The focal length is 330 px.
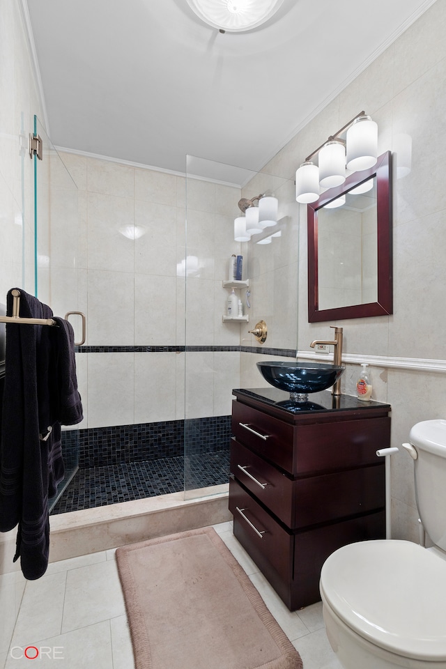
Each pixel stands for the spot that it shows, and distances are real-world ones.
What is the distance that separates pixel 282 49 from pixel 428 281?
4.27 feet

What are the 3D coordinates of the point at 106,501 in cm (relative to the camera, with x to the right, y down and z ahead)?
(-68, 98, 195)

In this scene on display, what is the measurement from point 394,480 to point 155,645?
115cm

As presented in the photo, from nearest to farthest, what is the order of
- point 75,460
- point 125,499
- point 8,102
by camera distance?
1. point 8,102
2. point 125,499
3. point 75,460

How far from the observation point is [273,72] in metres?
1.74

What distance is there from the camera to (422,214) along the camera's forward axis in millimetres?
1374

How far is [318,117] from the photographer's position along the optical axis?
6.55ft

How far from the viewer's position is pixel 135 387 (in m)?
2.73

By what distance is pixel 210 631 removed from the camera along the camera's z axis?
1257 millimetres

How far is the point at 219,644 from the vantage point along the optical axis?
120 centimetres

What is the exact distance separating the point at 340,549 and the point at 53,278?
1.94 metres

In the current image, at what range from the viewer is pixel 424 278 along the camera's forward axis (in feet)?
4.48

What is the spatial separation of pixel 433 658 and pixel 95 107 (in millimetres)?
2759

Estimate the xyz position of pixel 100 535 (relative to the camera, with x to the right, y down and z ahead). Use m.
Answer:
(-0.64, 1.05, 1.74)

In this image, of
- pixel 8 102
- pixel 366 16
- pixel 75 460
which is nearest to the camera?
pixel 8 102

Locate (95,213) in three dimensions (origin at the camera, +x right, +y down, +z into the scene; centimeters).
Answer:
(-101, -95, 262)

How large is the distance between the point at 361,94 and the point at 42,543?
7.68 ft

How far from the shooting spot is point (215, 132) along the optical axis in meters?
2.27

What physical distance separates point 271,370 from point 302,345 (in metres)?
0.65

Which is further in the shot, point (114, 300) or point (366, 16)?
point (114, 300)

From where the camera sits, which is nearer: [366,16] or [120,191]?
[366,16]

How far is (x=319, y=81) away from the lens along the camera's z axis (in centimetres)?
180

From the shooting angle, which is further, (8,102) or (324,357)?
(324,357)
